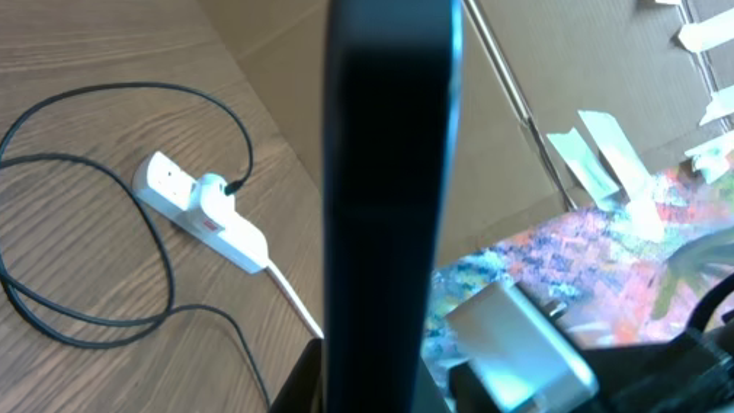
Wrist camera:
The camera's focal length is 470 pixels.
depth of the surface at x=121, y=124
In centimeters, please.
52.3 cm
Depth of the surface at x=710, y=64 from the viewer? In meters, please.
0.890 m
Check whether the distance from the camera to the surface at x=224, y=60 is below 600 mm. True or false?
False
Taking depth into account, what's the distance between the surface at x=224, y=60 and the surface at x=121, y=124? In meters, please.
0.388 m
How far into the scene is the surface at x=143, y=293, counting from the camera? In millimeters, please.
445 mm
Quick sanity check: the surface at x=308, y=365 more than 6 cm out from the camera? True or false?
True
